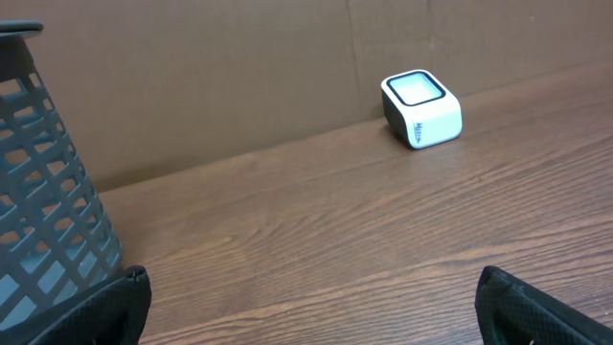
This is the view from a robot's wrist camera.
### The surface at (441,161): less than 0.8 m from camera?
Yes

### What is the Euclidean distance between the surface at (441,161) and the surface at (371,268)? Use m. No need to be exact.
The distance separating the surface at (441,161) and the surface at (371,268) is roughly 0.22 m.

### Is the surface at (261,36) further away from the camera than the surface at (41,172)?
Yes

### checking depth order, the surface at (371,268) or the surface at (231,182) nearer the camera?
Comparing the surface at (371,268) with the surface at (231,182), the nearer to the camera is the surface at (371,268).

### Could you estimate how far the surface at (160,221) is from the camera? Use m. No need to be exact.
From where the picture was taken, the surface at (160,221) is about 0.48 m away.

### Let me know the depth of the surface at (452,160). Use m. No need to be exact.
As far as I can tell, the surface at (452,160) is 0.44 m from the camera.

